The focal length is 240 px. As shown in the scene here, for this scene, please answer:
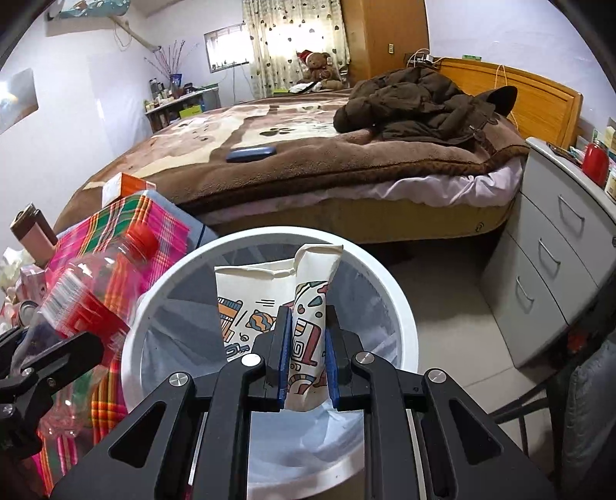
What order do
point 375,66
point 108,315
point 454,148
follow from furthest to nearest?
point 375,66, point 454,148, point 108,315

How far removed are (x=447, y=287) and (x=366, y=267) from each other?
72.2cm

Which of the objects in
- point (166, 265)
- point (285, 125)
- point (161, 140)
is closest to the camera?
point (166, 265)

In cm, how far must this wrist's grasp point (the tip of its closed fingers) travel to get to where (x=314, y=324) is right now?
2.9

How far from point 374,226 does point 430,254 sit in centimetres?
44.7

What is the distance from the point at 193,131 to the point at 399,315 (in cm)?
127.5

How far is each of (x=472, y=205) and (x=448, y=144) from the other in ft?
0.585

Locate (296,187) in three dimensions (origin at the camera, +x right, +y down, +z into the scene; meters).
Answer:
(-0.012, -0.148, 0.497)

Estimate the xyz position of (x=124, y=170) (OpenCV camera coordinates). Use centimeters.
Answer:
(-73.5, -35.2, 73.5)

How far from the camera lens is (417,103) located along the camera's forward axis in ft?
1.750

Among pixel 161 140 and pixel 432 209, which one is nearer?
pixel 432 209

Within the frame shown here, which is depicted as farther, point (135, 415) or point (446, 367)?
point (446, 367)

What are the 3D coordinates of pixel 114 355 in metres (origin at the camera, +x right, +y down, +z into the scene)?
(-0.179, 0.095, 0.159)

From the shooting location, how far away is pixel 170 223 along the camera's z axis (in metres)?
0.416

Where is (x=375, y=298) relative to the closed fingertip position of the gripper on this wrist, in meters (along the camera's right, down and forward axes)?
(0.060, 0.000, 0.062)

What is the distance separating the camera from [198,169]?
21.66 inches

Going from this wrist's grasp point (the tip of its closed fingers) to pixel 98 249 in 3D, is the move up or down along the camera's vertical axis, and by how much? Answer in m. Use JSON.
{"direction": "up", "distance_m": 0.046}

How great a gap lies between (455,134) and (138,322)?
78.3 centimetres

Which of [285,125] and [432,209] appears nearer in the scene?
[432,209]

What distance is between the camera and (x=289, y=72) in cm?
191.7

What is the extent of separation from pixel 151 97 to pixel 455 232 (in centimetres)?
289.5

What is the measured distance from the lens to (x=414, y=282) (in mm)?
767

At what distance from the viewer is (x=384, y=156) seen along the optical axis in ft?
1.610

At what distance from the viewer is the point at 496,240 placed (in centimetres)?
57.8

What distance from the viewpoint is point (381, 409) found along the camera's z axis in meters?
0.053

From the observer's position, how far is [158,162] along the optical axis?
0.726m

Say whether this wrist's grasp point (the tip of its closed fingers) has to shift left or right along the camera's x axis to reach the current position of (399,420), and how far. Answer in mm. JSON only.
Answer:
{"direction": "right", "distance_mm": 25}
